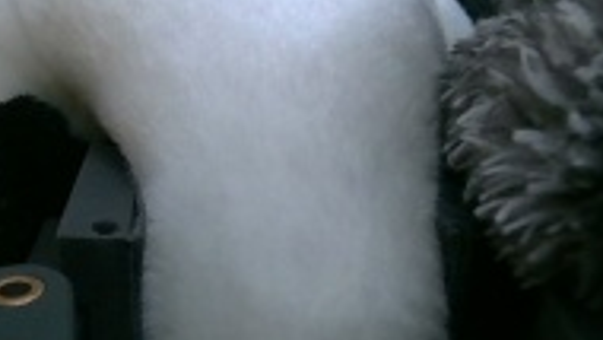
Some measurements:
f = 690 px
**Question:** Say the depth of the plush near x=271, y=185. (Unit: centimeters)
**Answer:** 8.1

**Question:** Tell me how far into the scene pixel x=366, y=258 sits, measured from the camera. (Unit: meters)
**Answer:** 0.082

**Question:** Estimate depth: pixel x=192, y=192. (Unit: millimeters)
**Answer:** 82

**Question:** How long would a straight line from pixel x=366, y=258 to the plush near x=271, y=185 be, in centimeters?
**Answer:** 1.4

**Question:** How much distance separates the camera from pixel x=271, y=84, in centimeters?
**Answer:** 8.1

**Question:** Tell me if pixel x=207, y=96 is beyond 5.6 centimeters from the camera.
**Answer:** yes

